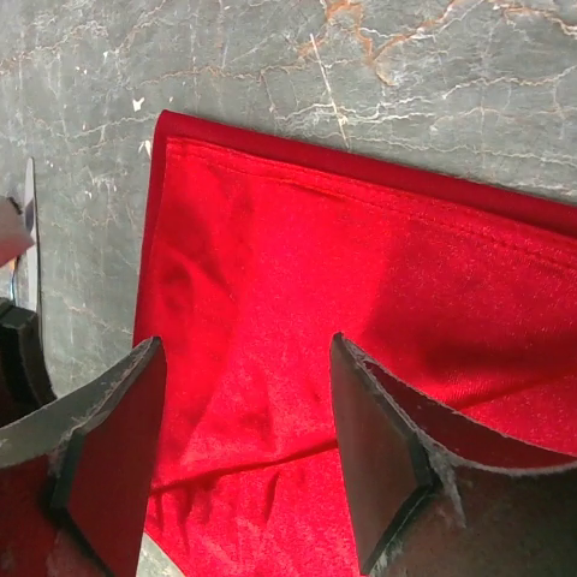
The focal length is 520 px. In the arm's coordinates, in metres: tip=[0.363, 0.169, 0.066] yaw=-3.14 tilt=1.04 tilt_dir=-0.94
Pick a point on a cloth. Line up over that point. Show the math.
Cloth: pixel (560, 315)
Where the gripper would land: (354, 325)
Gap right in the picture ≈ 0.067 m
Gap up in the picture ≈ 0.012 m
Picture right, in the arm's axes = (cos(yaw), sin(yaw)) = (cos(-3.14), sin(-3.14)) = (-1.000, -0.002)
Picture up, in the arm's axes = (-sin(yaw), cos(yaw)) = (0.002, -1.000)
Move = gap right * picture right + gap up * picture up = 0.067 * (-1.000, -0.002) + 0.012 * (0.002, -1.000) = (-0.067, -0.012) m
Goal = tip + move = (0.363, 0.169) + (-0.067, -0.012) = (0.296, 0.157) m
Distance to move = sqrt((-0.067)^2 + (-0.012)^2) = 0.068 m
Lined up before the move (within 0.02 m)? 0.068 >= 0.02, so no
